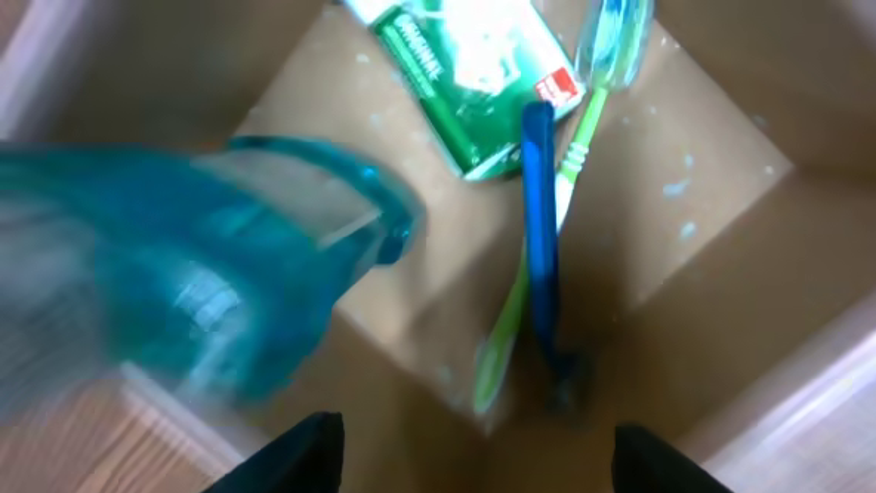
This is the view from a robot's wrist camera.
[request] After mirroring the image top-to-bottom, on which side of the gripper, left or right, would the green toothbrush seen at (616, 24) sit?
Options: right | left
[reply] right
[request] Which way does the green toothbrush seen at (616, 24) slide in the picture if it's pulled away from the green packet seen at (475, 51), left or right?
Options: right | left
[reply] right
